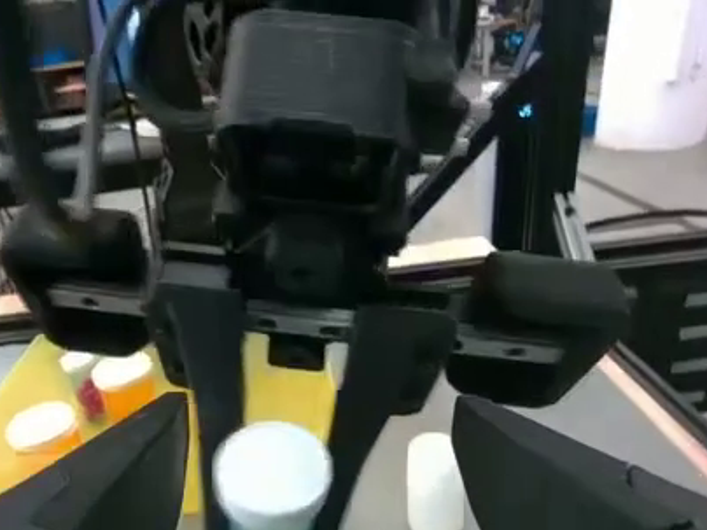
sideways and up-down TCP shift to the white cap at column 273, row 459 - 1.0 cm to the left, 2.0 cm down
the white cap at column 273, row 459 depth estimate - 13.2 cm
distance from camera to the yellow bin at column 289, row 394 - 48.0 cm
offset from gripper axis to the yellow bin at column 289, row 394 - 0.3 cm to the right, 16.9 cm down
